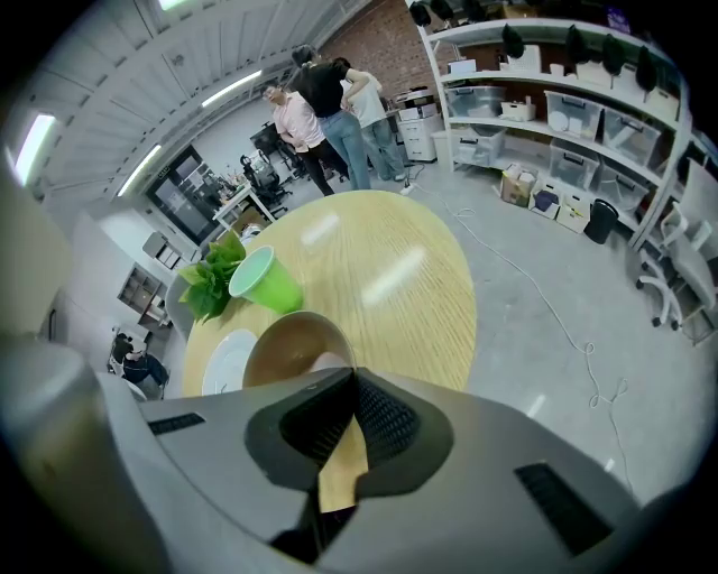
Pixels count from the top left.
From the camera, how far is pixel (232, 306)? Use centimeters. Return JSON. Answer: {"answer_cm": 30.3}
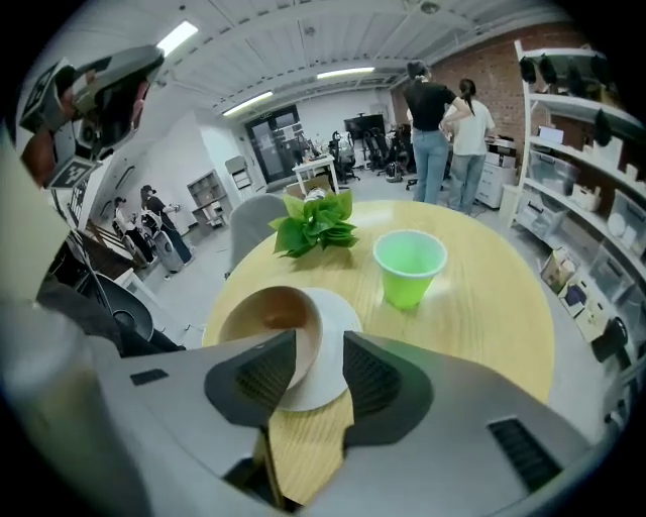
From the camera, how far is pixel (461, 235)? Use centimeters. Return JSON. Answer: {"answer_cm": 23.7}
